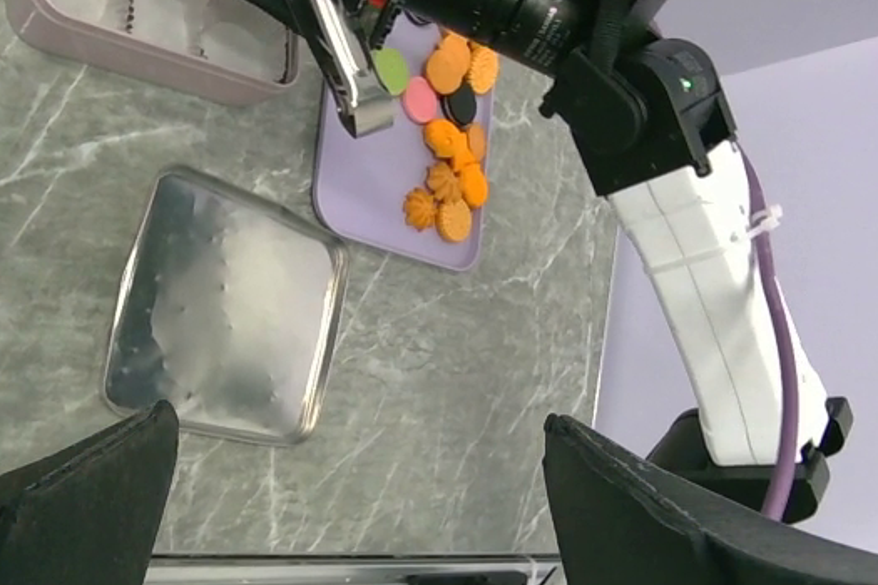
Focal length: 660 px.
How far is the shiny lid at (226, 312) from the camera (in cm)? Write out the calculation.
Physical span ≈ 19.2 cm
Edges: (200, 432), (253, 194)
Span in pixels = √((253 - 200)² + (432 - 194)²) = 244 px
Distance from the camera = focal length × physical span / span in pixels = 660 × 19.2 / 244 = 51.9 cm
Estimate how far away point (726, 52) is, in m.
0.891
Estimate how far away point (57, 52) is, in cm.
41.6
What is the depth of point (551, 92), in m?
0.342
